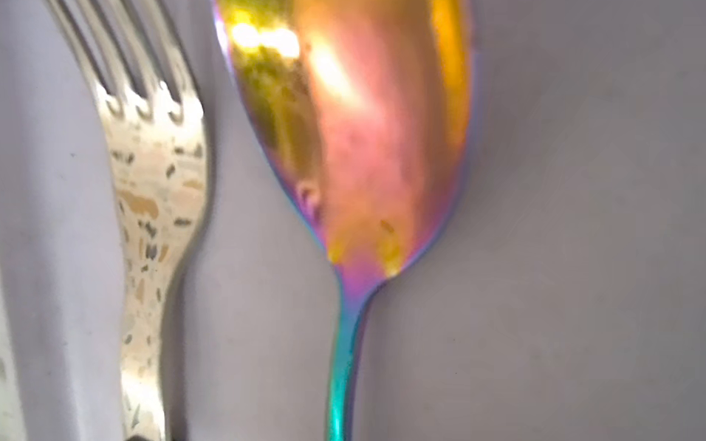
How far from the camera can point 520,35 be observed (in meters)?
0.07

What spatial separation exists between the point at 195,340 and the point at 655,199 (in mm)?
81

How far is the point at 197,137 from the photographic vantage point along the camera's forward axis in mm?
85

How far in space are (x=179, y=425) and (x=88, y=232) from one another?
0.04 meters

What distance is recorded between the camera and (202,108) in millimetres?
85

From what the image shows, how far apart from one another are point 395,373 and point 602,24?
54mm

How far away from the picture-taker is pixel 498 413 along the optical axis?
0.07 m

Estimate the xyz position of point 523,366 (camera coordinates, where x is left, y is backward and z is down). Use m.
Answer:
(-0.025, -0.072, 0.020)

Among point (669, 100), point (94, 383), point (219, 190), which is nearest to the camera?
point (669, 100)

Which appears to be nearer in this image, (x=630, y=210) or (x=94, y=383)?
(x=630, y=210)

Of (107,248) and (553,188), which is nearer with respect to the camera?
(553,188)

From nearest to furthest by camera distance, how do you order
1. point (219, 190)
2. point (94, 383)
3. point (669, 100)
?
point (669, 100) → point (219, 190) → point (94, 383)

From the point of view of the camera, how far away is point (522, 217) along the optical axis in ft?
0.23

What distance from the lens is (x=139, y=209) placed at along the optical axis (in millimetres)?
93

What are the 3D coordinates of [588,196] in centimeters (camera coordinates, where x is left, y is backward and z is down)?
(-3.0, -6.6, -0.3)

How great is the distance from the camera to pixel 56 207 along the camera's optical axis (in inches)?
4.10

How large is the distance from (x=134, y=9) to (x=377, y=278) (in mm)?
61

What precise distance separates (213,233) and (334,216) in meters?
0.03

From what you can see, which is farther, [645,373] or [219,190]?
[219,190]

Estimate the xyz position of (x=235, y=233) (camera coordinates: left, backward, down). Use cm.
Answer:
(2.1, -8.9, 0.3)

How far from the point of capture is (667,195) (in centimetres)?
6.2

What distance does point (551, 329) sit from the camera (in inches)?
2.75
